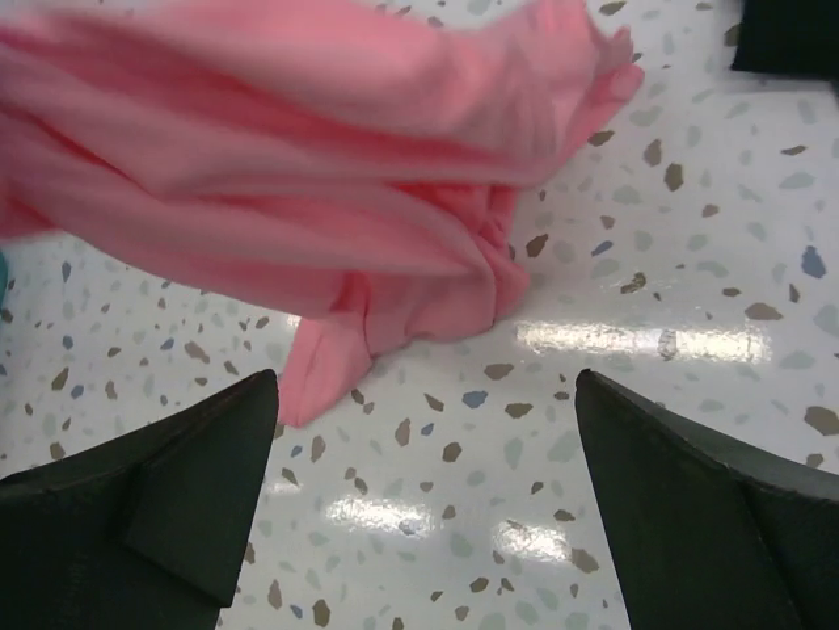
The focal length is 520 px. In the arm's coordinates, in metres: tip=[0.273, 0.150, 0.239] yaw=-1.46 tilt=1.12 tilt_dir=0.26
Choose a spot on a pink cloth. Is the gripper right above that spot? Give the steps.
Pink cloth: at (319, 160)
Where the gripper would land: (526, 415)
Gap right in the picture: about -0.047 m
Gap up in the picture: about 0.087 m
Picture right, in the arm's axes = (cos(yaw), sin(yaw)) = (cos(-1.46), sin(-1.46)) = (0.111, -0.994)
Picture up, in the arm's axes = (-sin(yaw), cos(yaw)) = (0.994, 0.111)
Move = gap right * picture right + gap up * picture up = -0.047 * (0.111, -0.994) + 0.087 * (0.994, 0.111) = (0.081, 0.056) m
Goal = tip + move = (0.273, 0.150) + (0.081, 0.056) = (0.354, 0.206) m
Length of the move = sqrt(0.081^2 + 0.056^2) = 0.098 m
Lined up (within 0.02 m)? 0.098 >= 0.02, so no
